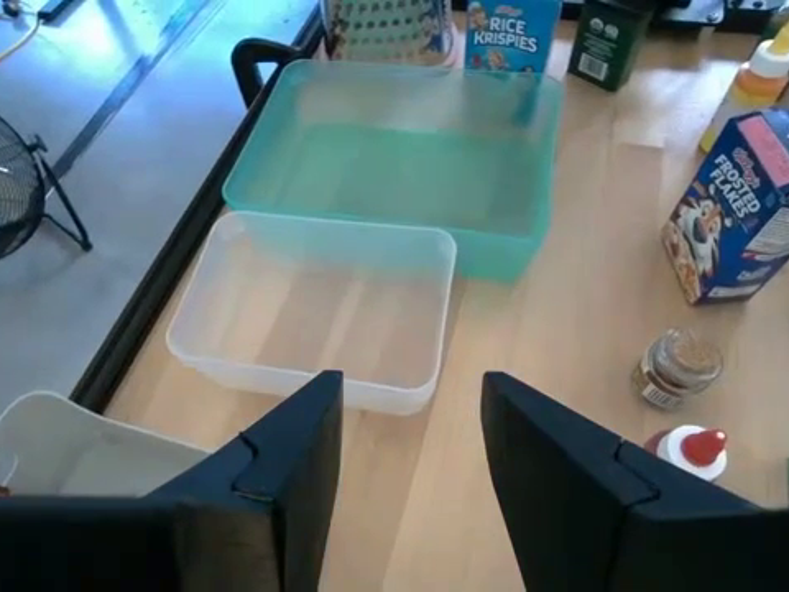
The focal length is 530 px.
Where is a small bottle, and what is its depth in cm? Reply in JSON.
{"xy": [760, 81], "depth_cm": 41.0}
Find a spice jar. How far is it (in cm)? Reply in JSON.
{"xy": [679, 367], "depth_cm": 32.6}
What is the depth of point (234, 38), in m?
2.187
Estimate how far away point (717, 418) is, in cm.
35.8
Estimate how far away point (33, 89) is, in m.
2.128
